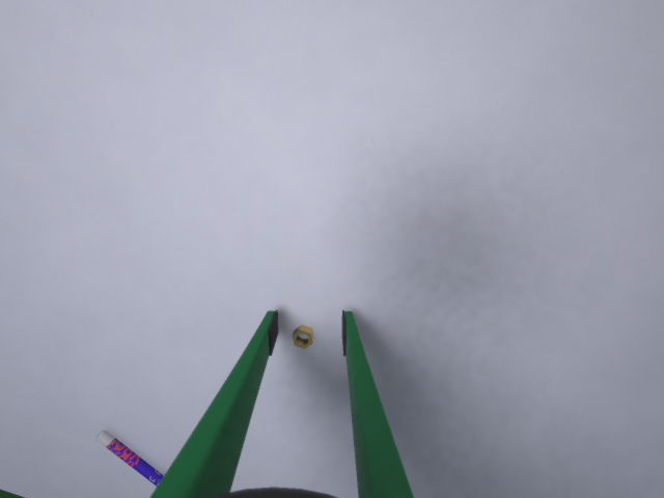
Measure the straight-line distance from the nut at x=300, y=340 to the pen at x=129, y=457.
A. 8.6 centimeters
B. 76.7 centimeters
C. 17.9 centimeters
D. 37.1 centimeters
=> C. 17.9 centimeters
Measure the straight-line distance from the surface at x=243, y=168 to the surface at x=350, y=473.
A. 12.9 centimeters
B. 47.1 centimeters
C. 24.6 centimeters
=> C. 24.6 centimeters
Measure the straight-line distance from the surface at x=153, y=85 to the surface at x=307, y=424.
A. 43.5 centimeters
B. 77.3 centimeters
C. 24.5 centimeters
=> C. 24.5 centimeters
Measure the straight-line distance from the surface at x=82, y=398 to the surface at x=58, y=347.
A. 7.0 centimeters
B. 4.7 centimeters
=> B. 4.7 centimeters
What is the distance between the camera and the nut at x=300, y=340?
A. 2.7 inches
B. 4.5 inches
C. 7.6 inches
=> C. 7.6 inches
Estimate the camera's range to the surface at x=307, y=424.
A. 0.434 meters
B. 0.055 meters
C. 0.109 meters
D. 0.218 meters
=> D. 0.218 meters
